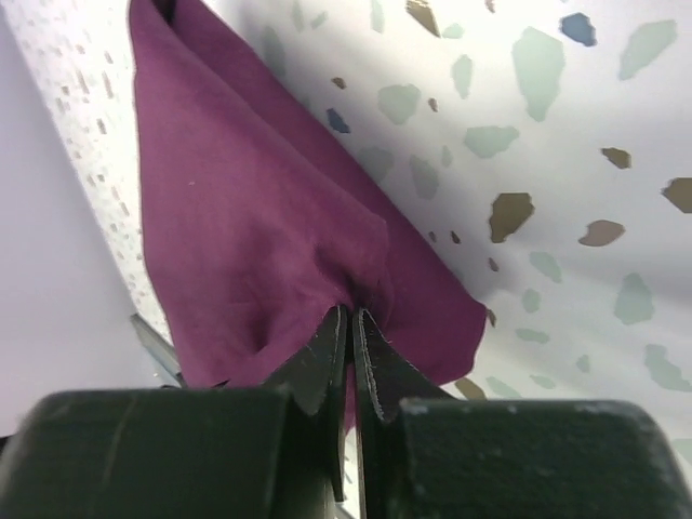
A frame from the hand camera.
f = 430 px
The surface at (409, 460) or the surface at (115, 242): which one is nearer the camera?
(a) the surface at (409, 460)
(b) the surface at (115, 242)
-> (a)
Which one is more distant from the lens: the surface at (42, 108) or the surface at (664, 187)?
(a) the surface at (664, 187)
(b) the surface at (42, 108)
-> (b)
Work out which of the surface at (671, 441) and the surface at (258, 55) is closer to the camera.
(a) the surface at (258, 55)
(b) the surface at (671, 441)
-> (b)
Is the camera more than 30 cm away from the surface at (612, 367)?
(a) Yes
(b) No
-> (b)
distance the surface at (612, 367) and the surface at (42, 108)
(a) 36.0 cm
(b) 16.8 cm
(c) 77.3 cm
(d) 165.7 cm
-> (c)
